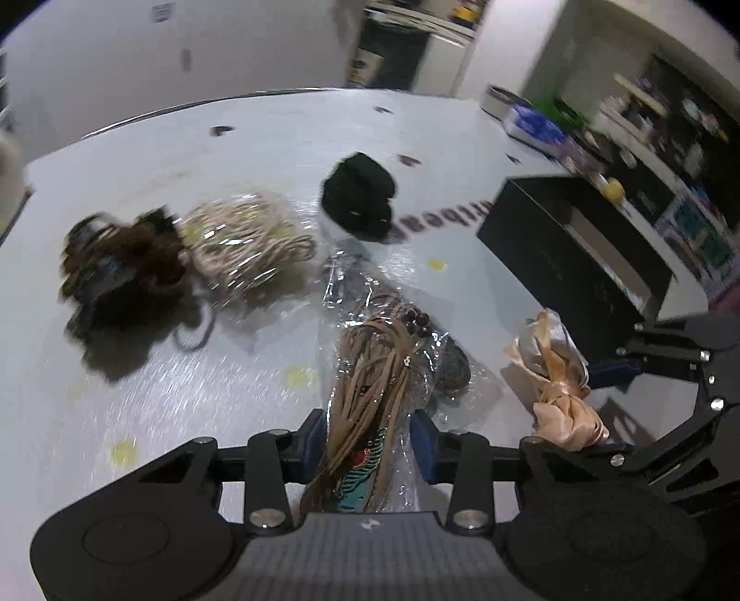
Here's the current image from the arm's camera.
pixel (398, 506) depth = 16.2 cm
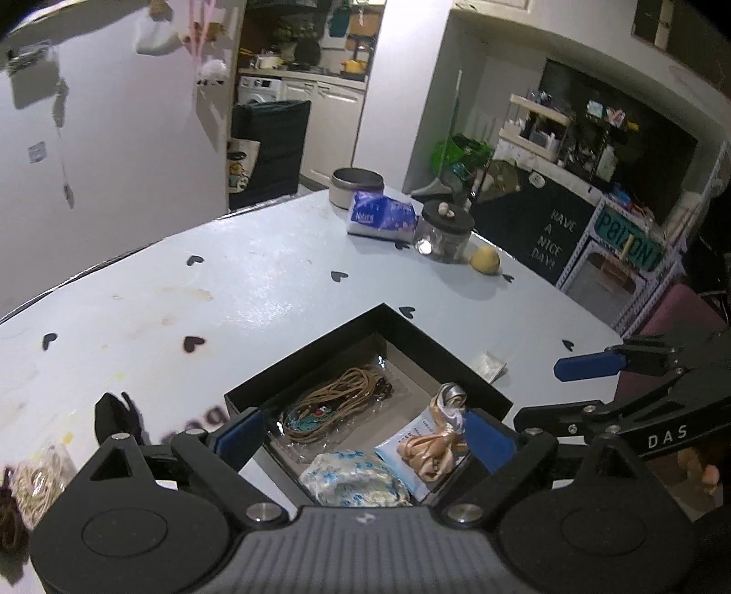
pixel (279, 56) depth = 211.0 cm
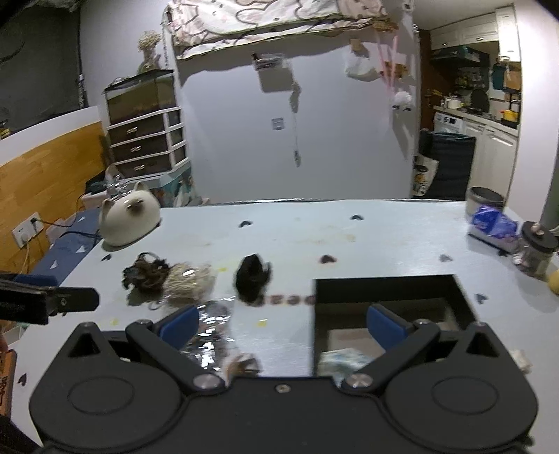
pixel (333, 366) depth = 24.1 cm
